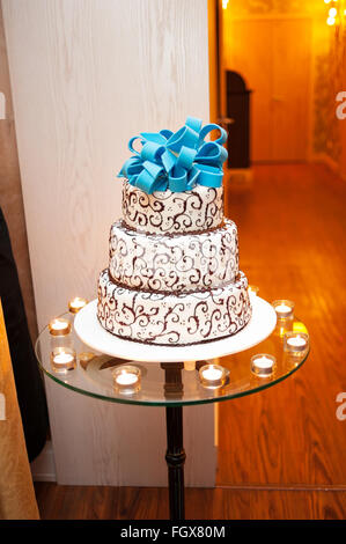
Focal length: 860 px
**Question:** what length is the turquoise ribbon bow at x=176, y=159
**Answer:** around 0.20 m

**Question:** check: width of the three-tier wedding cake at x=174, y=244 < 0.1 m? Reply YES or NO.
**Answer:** NO

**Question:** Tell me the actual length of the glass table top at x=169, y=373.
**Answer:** Somewhere around 0.49 m.

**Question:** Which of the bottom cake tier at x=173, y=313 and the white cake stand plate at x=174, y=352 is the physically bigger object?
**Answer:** Probably the white cake stand plate.

